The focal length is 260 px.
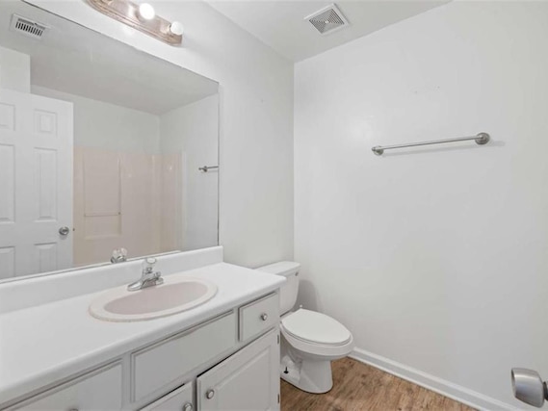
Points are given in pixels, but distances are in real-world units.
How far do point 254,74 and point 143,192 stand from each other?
44.7 inches

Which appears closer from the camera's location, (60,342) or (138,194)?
(60,342)

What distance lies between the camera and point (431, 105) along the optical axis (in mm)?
1568

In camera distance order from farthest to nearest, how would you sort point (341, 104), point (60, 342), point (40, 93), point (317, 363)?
point (341, 104)
point (317, 363)
point (40, 93)
point (60, 342)

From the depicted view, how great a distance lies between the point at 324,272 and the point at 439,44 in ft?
5.61

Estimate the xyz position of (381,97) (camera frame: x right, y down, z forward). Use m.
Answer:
(0.74, -0.74, 1.77)

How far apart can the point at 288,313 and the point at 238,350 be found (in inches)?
36.5

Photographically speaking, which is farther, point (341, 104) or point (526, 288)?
point (341, 104)

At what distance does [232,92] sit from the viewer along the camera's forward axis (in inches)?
67.8

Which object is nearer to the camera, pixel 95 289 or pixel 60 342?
pixel 60 342

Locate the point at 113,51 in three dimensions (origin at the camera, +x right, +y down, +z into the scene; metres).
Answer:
(-0.73, -0.70, 1.24)

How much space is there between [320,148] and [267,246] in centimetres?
88

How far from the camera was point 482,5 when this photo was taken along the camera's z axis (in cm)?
139

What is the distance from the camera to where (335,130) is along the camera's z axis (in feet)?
6.57

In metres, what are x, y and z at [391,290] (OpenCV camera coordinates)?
(0.80, 0.58, 1.75)

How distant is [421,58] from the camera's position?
5.25ft

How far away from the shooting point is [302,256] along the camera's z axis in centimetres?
221

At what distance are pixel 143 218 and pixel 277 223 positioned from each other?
1006 millimetres

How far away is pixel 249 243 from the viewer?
6.07 feet

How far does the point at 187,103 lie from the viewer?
1500 millimetres

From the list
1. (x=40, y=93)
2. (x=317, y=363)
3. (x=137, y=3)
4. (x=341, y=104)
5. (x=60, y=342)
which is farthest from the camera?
(x=341, y=104)

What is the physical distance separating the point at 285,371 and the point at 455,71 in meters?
2.14

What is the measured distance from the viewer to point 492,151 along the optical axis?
1377 millimetres
